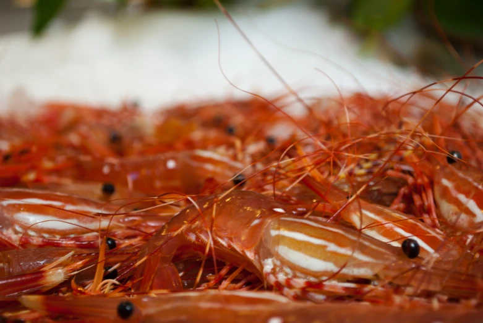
Operator: Can you tell how far the shrimp at (285, 250) is from the camera in cm? Digits only.
Robot: 24.3
Operator: Can you tell how far pixel (279, 221) is from the camera in cm? Digits only.
Robot: 25.1
Operator: Can you tell how far pixel (284, 250) is from the camera in cm? Digits only.
Robot: 24.3
